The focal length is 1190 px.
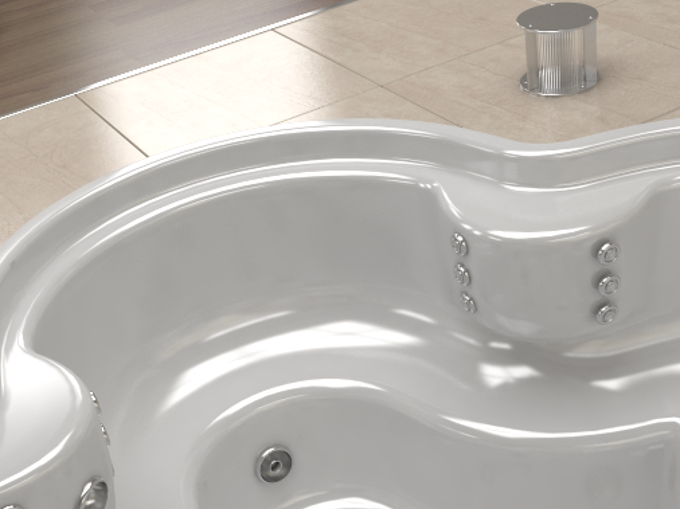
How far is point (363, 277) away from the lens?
92.2 inches

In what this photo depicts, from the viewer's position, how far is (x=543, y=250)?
6.42 feet

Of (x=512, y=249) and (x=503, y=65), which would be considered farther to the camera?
(x=503, y=65)

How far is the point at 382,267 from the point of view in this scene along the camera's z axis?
2316mm

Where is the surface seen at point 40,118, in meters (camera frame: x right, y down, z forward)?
(-0.64, -0.29, 2.53)

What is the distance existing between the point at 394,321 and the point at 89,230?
616mm

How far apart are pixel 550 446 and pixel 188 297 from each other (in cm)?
74

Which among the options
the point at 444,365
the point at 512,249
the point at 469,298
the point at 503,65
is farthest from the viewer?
the point at 503,65

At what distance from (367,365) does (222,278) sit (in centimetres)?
33

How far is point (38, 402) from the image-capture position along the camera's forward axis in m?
1.72

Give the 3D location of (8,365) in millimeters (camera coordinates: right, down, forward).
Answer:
(-512, 173, 1814)

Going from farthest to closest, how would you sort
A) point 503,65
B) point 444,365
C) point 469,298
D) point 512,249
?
1. point 503,65
2. point 444,365
3. point 469,298
4. point 512,249

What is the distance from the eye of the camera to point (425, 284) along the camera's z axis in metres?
2.29

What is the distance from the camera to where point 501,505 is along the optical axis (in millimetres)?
2129

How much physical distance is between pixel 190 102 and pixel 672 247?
1019 mm

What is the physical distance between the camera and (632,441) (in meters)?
2.04

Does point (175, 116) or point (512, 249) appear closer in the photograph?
point (512, 249)

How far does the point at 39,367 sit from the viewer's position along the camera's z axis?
5.91ft

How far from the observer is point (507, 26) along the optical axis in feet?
8.61

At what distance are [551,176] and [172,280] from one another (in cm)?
73

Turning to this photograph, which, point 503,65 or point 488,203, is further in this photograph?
point 503,65

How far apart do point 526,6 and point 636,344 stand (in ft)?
3.00

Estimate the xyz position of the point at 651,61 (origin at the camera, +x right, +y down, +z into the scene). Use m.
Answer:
(0.60, -0.38, 2.36)
